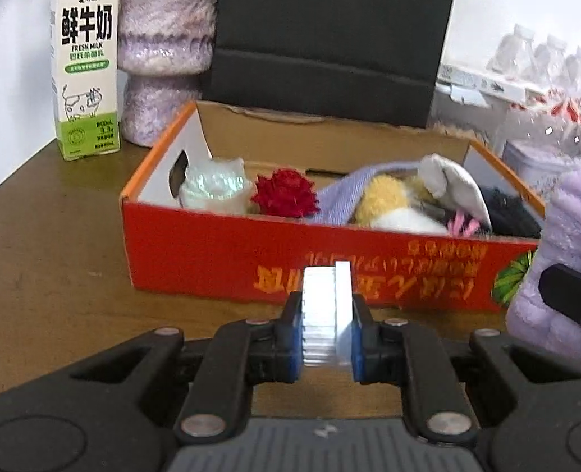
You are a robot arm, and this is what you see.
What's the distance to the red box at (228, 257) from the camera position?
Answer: 25.8 cm
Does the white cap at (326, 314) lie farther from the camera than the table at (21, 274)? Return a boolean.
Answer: false
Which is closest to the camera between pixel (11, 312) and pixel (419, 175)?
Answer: pixel (11, 312)
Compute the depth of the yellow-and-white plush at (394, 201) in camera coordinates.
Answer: 31.9 cm
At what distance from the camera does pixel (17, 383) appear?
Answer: 19.4 cm
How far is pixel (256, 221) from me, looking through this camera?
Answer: 24.2 cm
